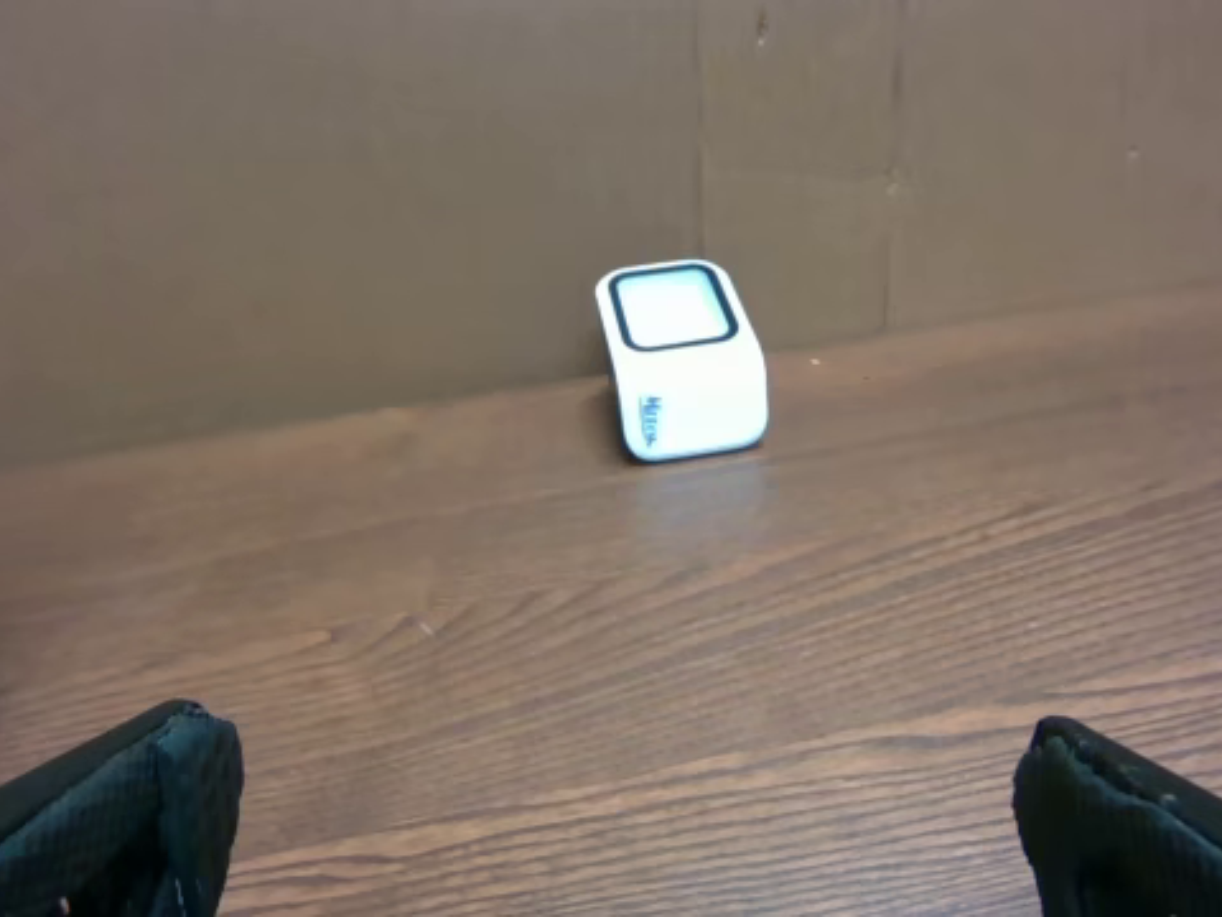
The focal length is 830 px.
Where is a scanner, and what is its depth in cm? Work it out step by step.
Pixel: (686, 360)
Endpoints: (611, 372), (759, 345)
Apparent size = √((759 − 611)² + (372 − 345)²) = 150 px
Physical size ≈ 9.1 cm
Distance = focal length × physical size ÷ apparent size = 830 × 9.1 ÷ 150 = 50.4 cm
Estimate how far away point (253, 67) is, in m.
0.522
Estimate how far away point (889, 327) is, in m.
0.668
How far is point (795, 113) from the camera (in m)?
0.577
